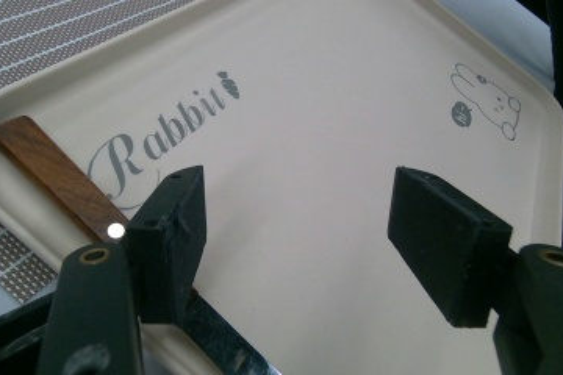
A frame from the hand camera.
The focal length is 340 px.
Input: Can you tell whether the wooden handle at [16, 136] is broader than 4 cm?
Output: No
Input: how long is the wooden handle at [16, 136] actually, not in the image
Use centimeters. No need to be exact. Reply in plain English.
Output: Best guess, 6 cm.
